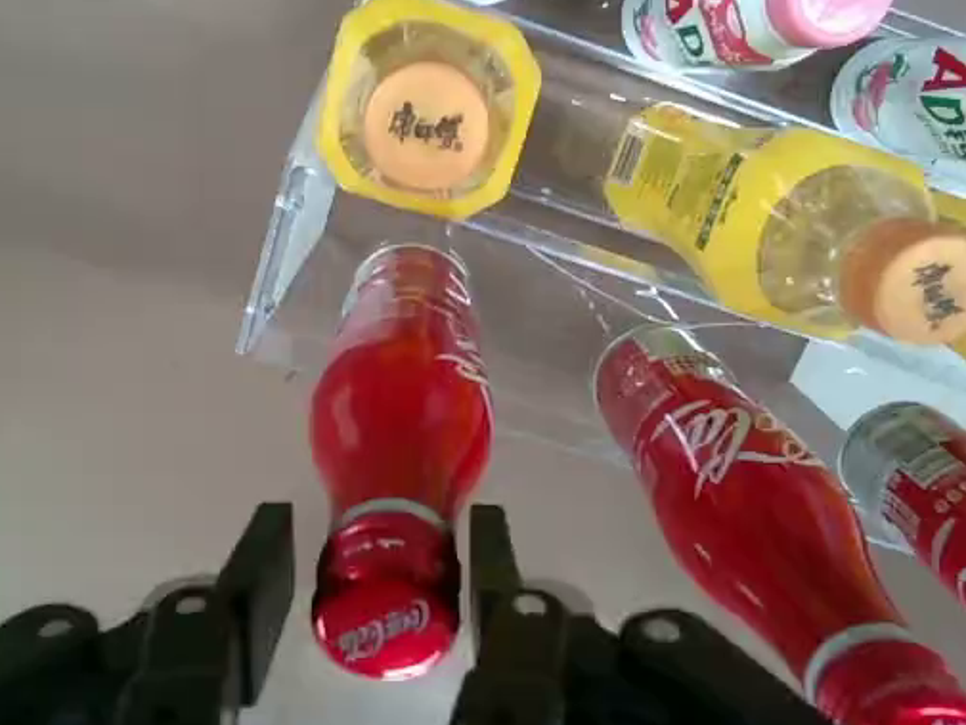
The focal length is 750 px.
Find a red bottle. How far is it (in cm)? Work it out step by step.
Pixel: (402, 387)
Edges: (316, 461), (486, 461)
Apparent span = 486 - 316 = 170 px
Physical span ≈ 4.1 cm
Distance from the camera = focal length * physical span / apparent span = 750 * 4.1 / 170 = 18.1 cm
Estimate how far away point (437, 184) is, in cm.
17.2
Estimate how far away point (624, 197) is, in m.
0.352
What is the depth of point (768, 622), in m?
0.180
